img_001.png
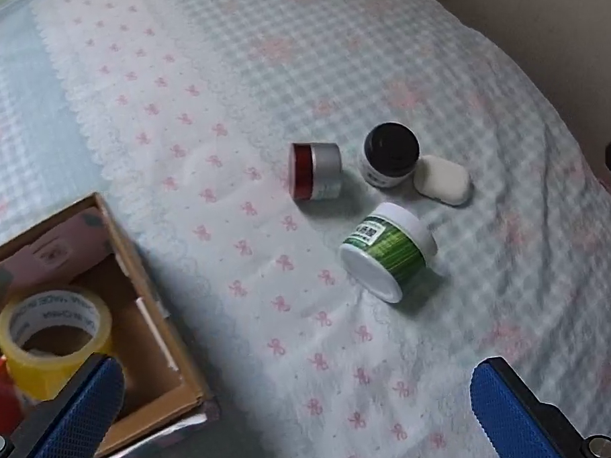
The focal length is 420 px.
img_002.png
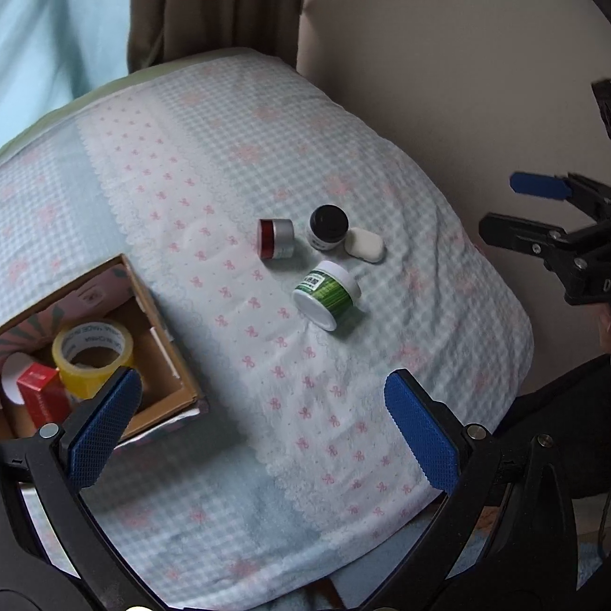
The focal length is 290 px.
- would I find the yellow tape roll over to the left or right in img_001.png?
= left
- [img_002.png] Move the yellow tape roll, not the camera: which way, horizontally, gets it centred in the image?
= right
